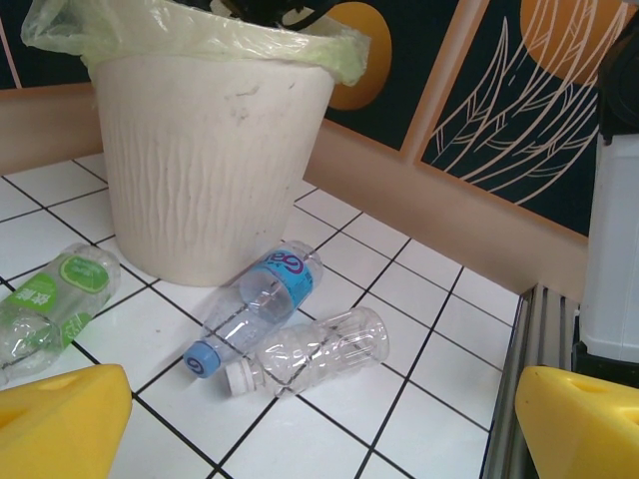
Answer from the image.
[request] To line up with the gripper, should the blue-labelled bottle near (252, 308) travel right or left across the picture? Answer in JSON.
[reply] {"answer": "right"}
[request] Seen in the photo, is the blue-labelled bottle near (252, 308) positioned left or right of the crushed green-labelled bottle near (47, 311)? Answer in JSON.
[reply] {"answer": "right"}
